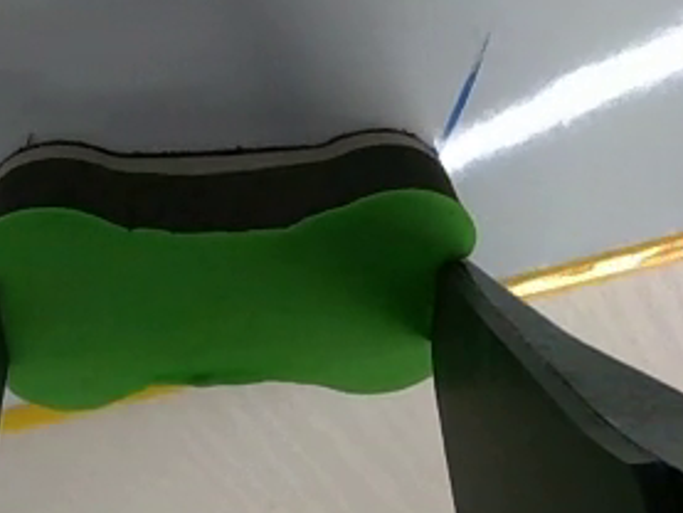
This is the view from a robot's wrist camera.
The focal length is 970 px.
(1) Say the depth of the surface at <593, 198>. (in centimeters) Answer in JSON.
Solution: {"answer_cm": 16.5}
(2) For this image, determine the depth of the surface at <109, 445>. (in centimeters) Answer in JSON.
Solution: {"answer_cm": 18.5}
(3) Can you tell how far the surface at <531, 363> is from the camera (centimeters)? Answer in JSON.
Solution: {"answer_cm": 10.4}
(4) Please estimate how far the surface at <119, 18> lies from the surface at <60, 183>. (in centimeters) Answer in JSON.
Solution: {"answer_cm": 2.4}
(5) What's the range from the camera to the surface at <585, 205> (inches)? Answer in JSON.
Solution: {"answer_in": 6.5}
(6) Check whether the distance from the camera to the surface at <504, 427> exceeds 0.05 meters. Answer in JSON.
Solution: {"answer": true}
